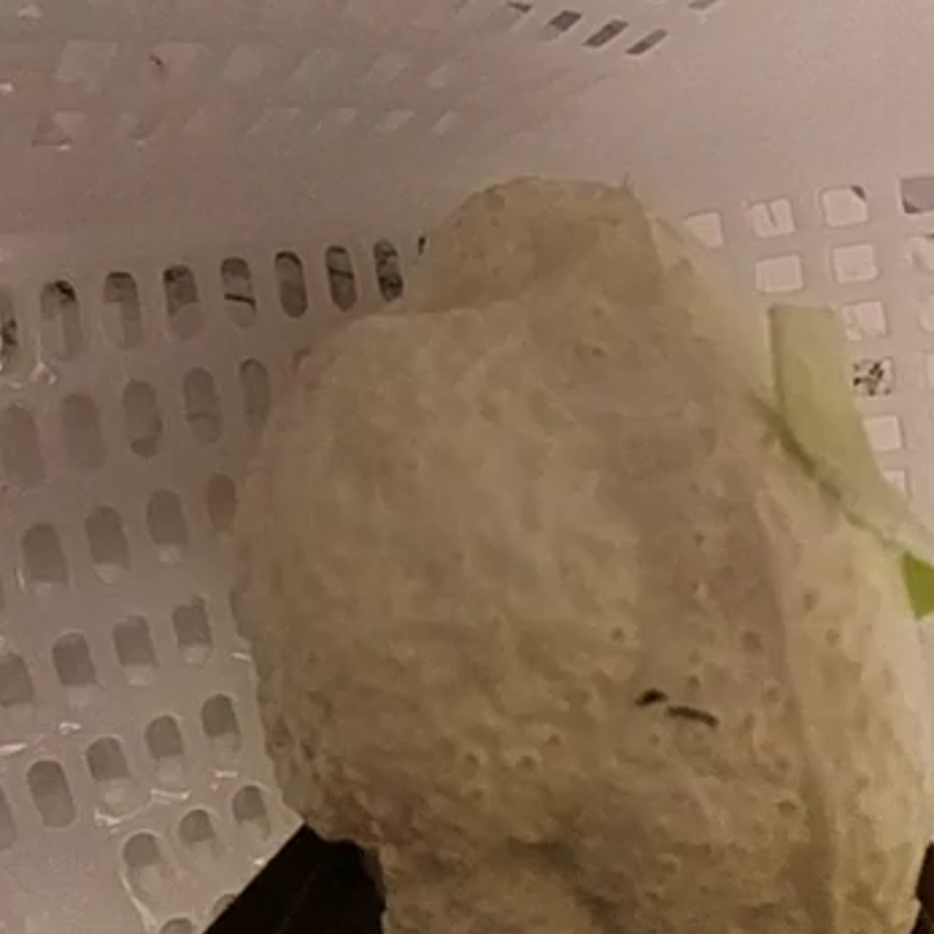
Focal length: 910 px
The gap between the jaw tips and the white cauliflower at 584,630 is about 3.9 cm.
